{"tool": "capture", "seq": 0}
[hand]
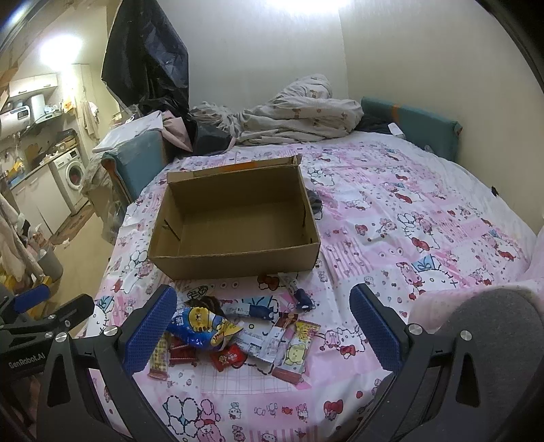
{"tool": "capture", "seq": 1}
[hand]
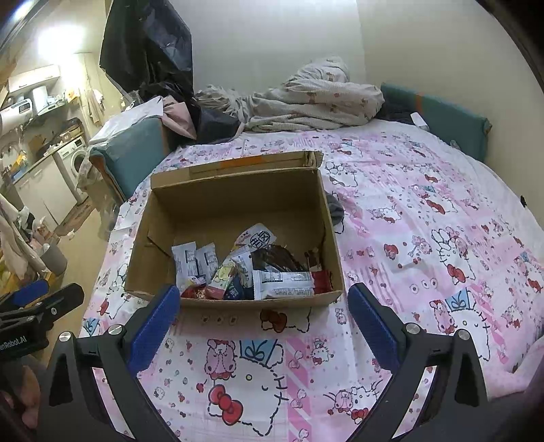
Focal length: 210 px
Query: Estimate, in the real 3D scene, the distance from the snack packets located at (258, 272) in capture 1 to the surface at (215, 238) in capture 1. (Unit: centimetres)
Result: about 13.1 cm
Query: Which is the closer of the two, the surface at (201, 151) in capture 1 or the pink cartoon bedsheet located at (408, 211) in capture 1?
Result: the pink cartoon bedsheet located at (408, 211) in capture 1
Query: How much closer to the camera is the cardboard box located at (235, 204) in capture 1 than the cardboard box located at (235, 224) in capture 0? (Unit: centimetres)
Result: 9.2 cm
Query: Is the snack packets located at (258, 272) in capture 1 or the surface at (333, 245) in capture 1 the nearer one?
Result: the surface at (333, 245) in capture 1
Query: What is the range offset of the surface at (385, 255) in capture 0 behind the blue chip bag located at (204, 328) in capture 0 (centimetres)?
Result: about 10.8 cm
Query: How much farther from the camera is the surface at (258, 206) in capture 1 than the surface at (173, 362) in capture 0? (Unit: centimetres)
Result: 12.9 cm
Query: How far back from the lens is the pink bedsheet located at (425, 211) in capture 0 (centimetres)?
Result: about 43.0 cm
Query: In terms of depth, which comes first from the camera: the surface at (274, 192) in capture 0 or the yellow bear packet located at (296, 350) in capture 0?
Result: the yellow bear packet located at (296, 350) in capture 0
